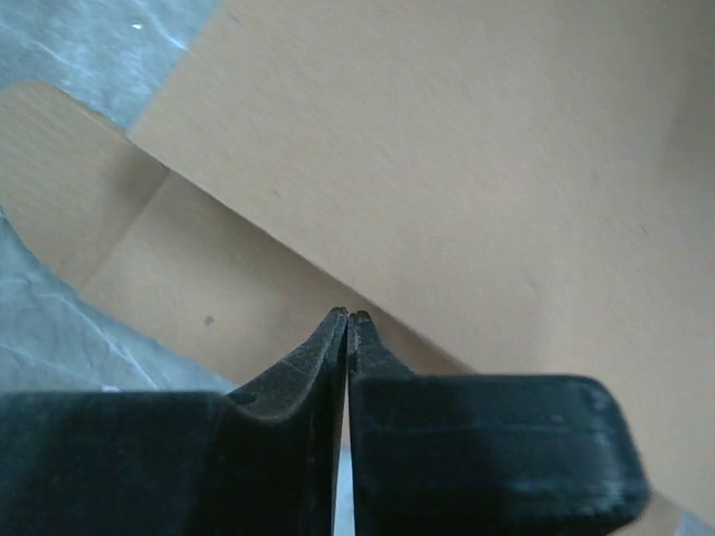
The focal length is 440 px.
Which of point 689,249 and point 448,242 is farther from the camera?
point 689,249

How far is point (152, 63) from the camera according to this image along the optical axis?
0.524 feet

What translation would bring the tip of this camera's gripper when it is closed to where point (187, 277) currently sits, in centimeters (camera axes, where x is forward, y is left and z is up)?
(2.3, 6.7, 1.2)

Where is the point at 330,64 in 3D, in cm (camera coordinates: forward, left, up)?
(11.4, 0.9, 5.2)

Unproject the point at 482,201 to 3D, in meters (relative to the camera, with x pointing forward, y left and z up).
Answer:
(0.128, -0.034, 0.019)

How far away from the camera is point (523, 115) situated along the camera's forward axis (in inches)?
5.07

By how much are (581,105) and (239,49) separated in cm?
10.0

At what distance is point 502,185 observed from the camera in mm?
129

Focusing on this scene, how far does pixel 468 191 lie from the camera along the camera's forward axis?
0.417ft

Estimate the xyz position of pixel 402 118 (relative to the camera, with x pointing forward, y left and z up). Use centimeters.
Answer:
(12.0, -1.0, 4.0)

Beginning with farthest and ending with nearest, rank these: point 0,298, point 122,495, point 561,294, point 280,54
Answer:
point 0,298
point 561,294
point 280,54
point 122,495

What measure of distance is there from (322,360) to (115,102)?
0.131 metres

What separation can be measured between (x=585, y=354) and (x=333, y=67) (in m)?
0.118

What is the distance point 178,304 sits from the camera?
0.173m

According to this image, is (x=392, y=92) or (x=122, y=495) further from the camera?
(x=392, y=92)

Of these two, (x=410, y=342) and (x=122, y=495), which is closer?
(x=122, y=495)

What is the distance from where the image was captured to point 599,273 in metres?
0.141

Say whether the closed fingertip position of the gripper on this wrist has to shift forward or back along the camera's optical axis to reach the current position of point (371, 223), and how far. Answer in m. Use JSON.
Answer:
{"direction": "back", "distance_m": 0.028}

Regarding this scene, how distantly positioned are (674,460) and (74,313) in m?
0.230

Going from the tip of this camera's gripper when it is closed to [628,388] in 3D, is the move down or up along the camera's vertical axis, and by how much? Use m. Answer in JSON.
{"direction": "down", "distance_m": 0.025}

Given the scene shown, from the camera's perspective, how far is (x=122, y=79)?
158 millimetres

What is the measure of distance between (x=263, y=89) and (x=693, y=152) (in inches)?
5.45

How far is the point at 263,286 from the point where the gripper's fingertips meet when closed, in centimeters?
4.9

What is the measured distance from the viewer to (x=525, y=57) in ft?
0.417

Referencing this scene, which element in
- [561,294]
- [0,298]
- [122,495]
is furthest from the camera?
[0,298]

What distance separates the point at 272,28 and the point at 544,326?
0.381ft

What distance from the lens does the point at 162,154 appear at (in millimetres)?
107
